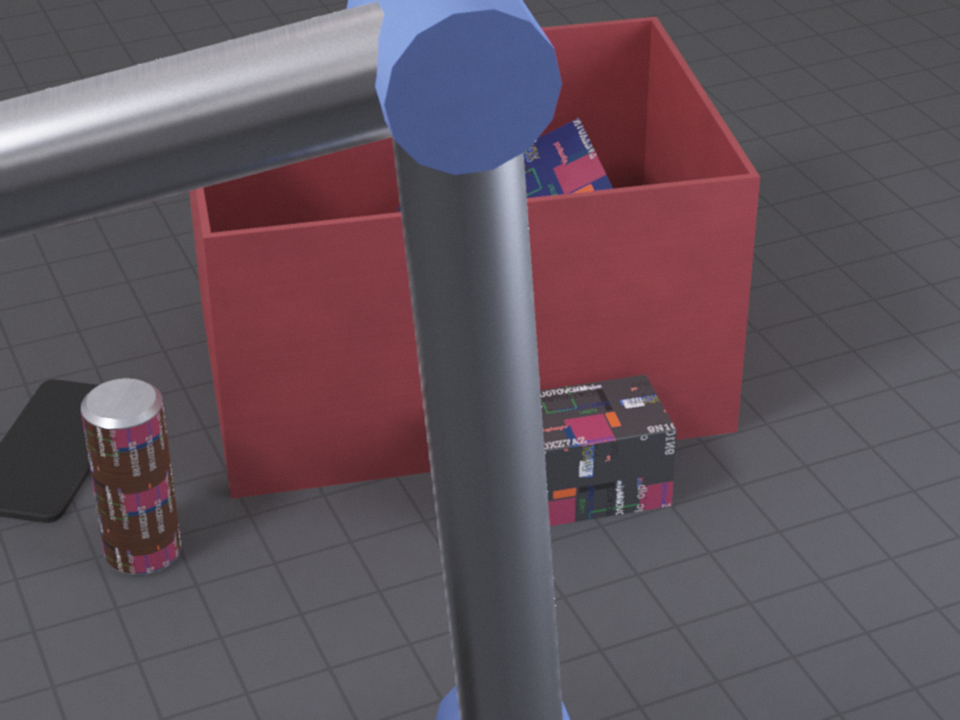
Quick sanity check: the phone located at column 45, row 454 more than 10 feet out from the camera? (yes/no)
=> no
From the viewpoint of this shot, is the can located at column 132, row 476 under 3 feet away? (yes/no)
=> no
Estimate the distance between the camera and the point at column 260, row 251. I need it in feet. Digits only.
=> 4.1
How far is the point at column 665, row 167 from me, looking through this camera in feet? Digits only.
=> 5.0
Work out how far the point at column 224, row 485 is from the camera's viewpoint. I need it in feet. Digits only.
=> 4.5
The phone located at column 45, row 454 from the can located at column 132, row 476, distance in feet? Digits only.
=> 0.6
